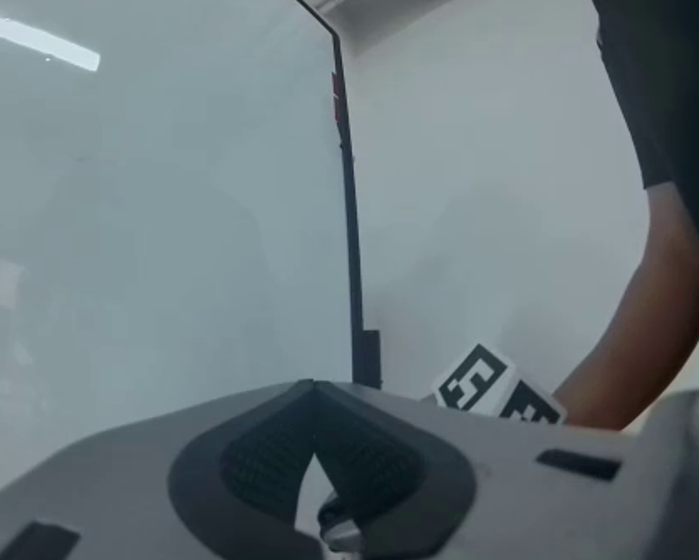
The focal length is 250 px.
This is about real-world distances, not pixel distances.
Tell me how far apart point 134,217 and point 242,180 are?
3.69 inches

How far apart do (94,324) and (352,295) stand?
23.6cm

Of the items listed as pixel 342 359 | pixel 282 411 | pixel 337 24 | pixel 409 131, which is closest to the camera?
pixel 282 411

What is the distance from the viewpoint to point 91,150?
9.3 centimetres

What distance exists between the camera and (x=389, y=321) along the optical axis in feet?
2.645

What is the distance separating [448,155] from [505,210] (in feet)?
0.894

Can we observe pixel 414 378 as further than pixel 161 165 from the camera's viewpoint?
Yes

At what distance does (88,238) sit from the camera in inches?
3.76

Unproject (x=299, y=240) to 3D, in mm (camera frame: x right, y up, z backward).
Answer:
(-48, 38, -237)

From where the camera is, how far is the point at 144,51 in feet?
0.366

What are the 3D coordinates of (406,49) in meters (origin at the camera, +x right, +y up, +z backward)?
(0.313, 1.092, -0.937)

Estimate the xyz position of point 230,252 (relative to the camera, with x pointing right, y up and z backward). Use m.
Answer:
(-0.089, 0.020, -0.175)

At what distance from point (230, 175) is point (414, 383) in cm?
73.6

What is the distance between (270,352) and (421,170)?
2.728 ft

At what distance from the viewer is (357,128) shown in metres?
0.966

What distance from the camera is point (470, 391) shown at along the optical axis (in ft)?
0.552

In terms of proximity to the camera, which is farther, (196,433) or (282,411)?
(282,411)

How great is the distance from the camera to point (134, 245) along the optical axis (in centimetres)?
11.9

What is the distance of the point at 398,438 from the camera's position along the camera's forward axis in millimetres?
66

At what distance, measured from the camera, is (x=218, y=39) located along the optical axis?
0.553 feet

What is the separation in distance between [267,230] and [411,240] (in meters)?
0.669

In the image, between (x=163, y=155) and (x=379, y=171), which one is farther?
(x=379, y=171)

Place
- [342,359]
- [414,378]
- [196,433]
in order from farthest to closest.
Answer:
[414,378], [342,359], [196,433]
